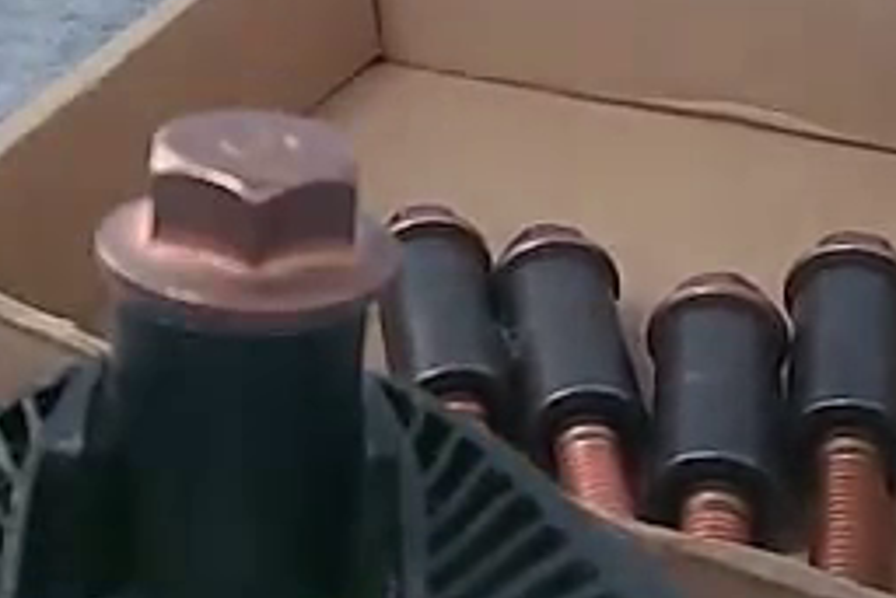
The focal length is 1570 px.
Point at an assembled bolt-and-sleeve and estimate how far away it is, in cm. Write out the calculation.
Pixel: (236, 285)
Edge pixels: (120, 514), (355, 514)
Apparent size = 355 - 120 = 235 px
Real size ≈ 1.7 cm
Depth = focal length · real size / apparent size = 1570 · 1.7 / 235 = 11.4 cm
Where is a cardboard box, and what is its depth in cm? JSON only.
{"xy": [736, 36], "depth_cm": 30.8}
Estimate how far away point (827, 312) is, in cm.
23.9
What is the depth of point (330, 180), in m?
0.107
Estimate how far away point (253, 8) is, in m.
0.295
